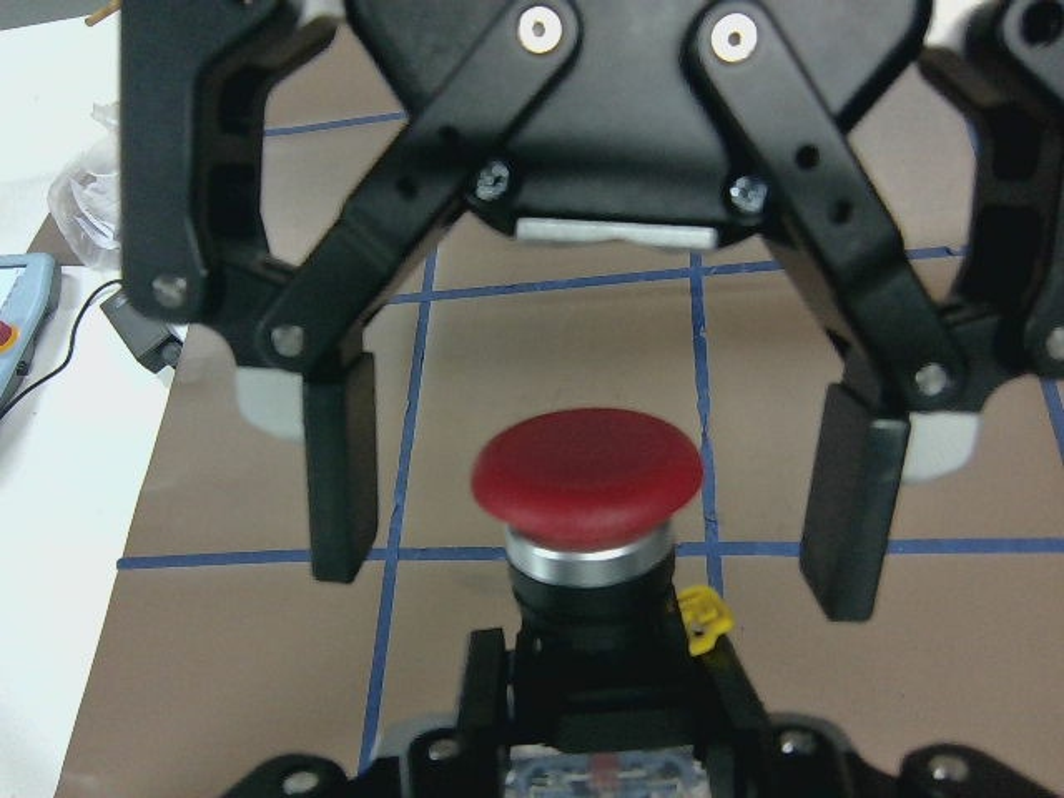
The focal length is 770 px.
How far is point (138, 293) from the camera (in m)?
0.12
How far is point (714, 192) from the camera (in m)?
0.12
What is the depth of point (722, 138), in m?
0.11
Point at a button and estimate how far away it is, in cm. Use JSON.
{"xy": [586, 481], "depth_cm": 12.7}
